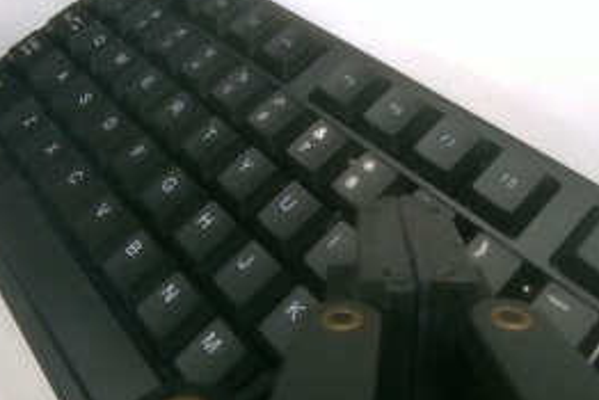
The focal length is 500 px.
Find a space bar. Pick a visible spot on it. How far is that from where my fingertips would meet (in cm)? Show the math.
Where the fingertips would meet: pixel (392, 232), depth ~ 11.2 cm
Space bar: pixel (110, 369), depth ~ 12.0 cm
Ahead = object depth - fingertip depth = 12.0 - 11.2 = 0.8 cm
Right of the fingertips ~ -6.8 cm
Down from the fingertips ~ 3.4 cm
Distance = sqrt(ahead**2 + right**2 + down**2) = sqrt(0.8**2 + (-6.8)**2 + 3.4**2) = 7.6 cm
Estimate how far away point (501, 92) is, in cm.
16.5
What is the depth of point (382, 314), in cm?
7.5
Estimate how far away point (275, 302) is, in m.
0.119
